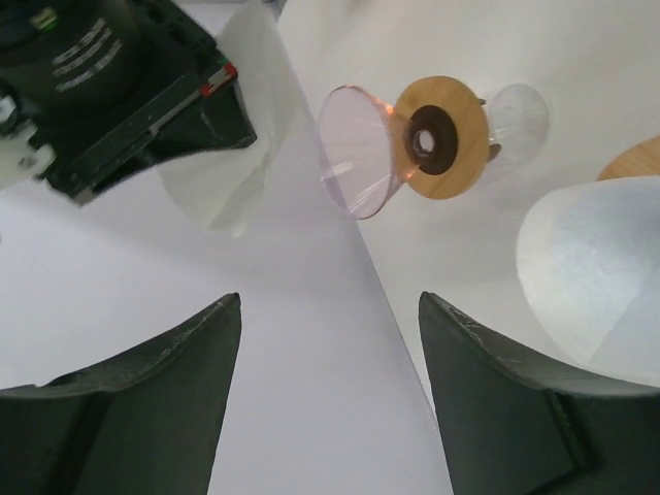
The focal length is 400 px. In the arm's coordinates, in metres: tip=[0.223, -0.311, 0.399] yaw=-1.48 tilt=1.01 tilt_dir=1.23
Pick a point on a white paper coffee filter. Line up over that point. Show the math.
White paper coffee filter: pixel (590, 236)
Spot straight below the gripper: (557, 203)
Gap right in the picture ≈ 0.012 m
Gap up in the picture ≈ -0.023 m
Picture right, in the arm's axes = (cos(yaw), sin(yaw)) = (cos(-1.48), sin(-1.48)) = (0.091, -0.996)
Picture up, in the arm's axes = (-sin(yaw), cos(yaw)) = (0.996, 0.091)
Move = gap right * picture right + gap up * picture up = 0.012 * (0.091, -0.996) + (-0.023) * (0.996, 0.091) = (-0.022, -0.014) m
Goal = tip + move = (0.223, -0.311) + (-0.022, -0.014) = (0.201, -0.325) m
Distance to move = sqrt((-0.022)^2 + (-0.014)^2) = 0.026 m
Lined up to begin with (within 0.02 m)? 0.026 >= 0.02, so no
